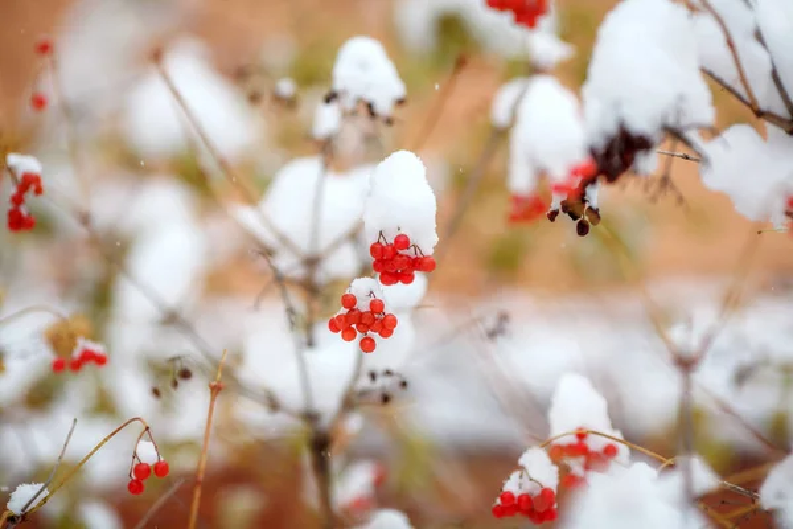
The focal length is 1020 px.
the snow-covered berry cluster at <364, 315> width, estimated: 4.3cm.
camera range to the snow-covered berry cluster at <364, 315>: 59.6cm.
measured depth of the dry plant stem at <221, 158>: 76.6cm.
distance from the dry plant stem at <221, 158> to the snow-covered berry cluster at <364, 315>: 23.1cm.
